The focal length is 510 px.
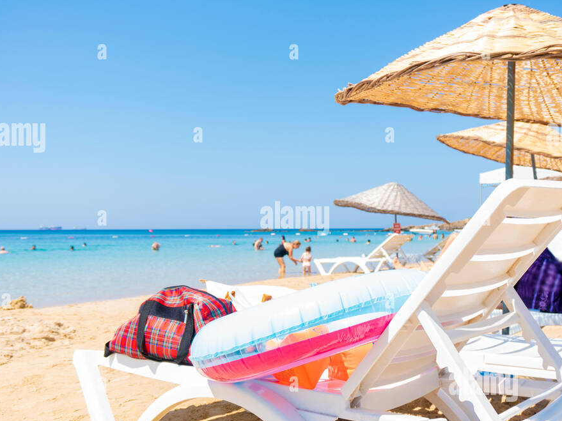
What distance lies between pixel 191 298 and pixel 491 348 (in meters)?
1.62

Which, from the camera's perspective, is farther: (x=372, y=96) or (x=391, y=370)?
(x=372, y=96)

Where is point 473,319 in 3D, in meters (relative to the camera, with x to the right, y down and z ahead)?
(0.77, 0.44, 1.99)

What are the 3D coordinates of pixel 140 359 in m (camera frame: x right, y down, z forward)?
(-0.68, 0.73, 2.46)

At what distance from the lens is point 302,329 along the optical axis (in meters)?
1.61

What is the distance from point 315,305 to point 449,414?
1.28 metres

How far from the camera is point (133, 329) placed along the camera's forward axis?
2503 mm

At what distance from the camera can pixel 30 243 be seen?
45.9 meters

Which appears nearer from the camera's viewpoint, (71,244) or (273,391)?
(273,391)

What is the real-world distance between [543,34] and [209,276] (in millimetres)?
15553

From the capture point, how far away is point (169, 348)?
2.34 metres

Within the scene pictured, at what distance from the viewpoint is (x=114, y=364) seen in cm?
260

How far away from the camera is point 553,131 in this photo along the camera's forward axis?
7151 mm

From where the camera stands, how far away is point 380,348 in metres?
1.64

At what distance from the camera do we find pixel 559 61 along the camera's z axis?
13.5 feet

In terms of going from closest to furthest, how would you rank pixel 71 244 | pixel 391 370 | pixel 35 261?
pixel 391 370 → pixel 35 261 → pixel 71 244

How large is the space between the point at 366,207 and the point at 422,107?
34.1 ft

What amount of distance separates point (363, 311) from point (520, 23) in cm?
264

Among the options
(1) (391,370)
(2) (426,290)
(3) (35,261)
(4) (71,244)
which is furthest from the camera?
(4) (71,244)

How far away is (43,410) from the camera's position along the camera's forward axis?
3347 mm

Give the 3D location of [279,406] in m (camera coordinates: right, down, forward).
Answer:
(-0.01, 0.73, 1.84)

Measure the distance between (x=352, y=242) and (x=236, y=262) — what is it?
25436 millimetres
